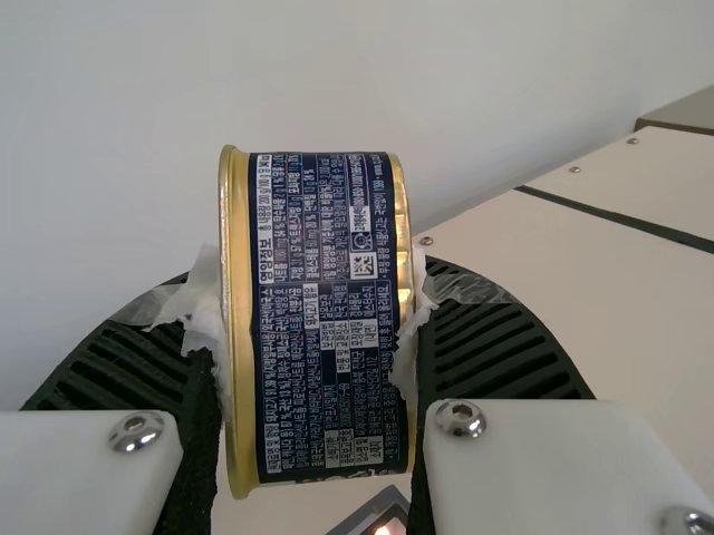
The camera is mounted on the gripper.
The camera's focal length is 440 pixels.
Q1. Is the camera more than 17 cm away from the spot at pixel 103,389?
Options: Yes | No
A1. No

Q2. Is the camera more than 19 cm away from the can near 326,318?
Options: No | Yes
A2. No

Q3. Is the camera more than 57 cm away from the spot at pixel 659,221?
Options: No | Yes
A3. No

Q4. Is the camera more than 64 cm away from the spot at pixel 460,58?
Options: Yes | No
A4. No

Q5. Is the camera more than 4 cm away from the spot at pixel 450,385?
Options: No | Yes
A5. Yes

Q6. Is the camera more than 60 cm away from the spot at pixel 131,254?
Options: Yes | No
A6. No

